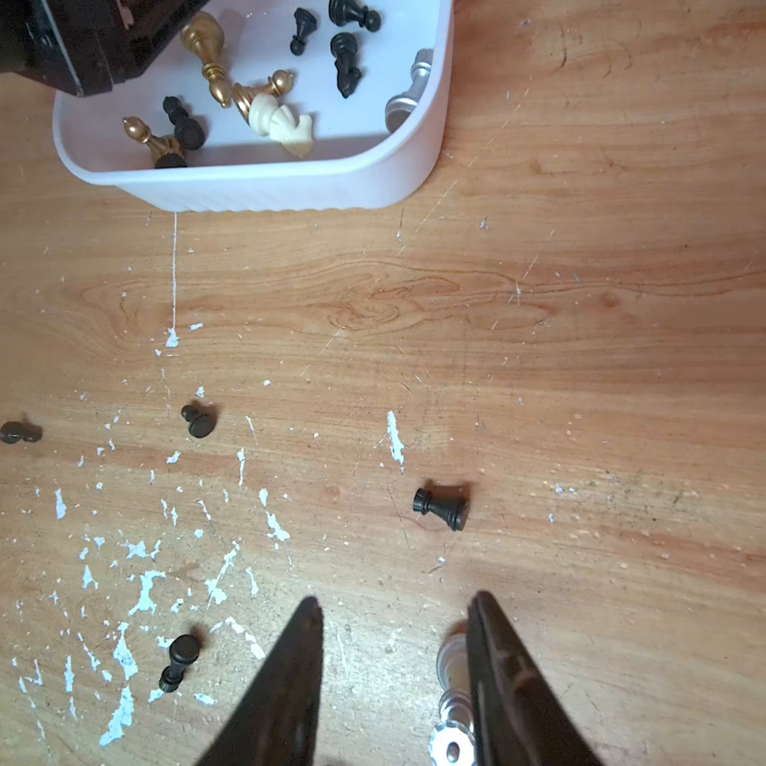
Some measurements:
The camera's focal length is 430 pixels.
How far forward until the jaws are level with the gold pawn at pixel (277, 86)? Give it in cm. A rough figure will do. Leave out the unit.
28
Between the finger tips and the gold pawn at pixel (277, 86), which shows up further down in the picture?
The finger tips
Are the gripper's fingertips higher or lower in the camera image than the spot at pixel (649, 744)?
Higher
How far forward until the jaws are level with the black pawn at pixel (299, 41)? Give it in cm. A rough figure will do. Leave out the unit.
30
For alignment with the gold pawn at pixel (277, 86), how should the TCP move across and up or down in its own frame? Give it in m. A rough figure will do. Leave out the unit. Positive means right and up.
(-0.08, 0.12)
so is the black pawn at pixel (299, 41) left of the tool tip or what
Yes
